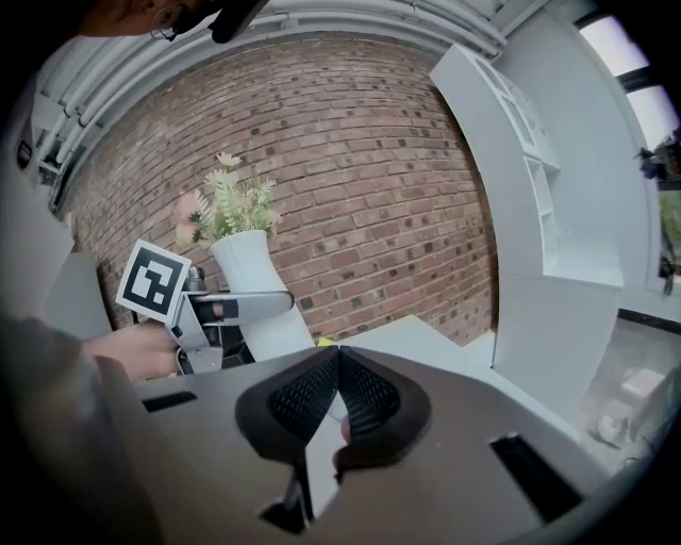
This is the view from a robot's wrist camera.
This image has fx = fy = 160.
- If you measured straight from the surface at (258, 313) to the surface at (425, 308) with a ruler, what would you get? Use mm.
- 681 mm
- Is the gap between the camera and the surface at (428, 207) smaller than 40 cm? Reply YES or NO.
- NO
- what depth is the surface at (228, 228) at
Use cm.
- 16 cm
